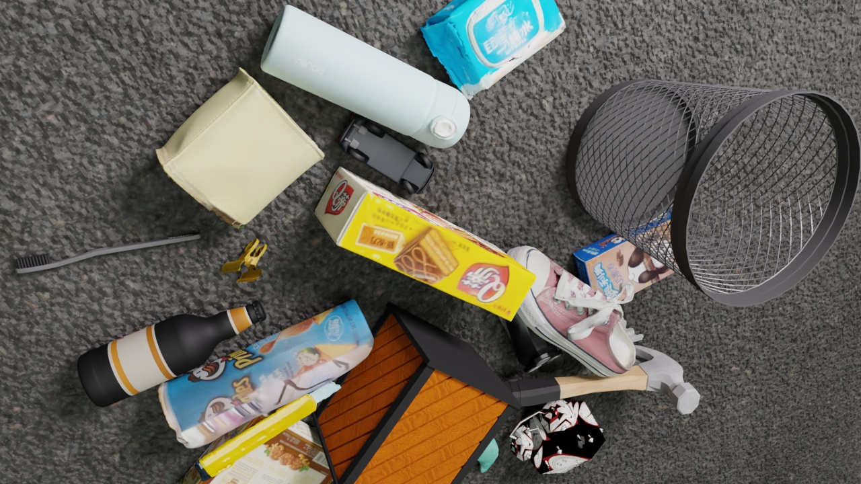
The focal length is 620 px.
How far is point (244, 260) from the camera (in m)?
0.626
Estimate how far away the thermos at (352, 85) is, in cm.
60.9
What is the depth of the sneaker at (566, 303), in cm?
77.3
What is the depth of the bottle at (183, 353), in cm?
64.1
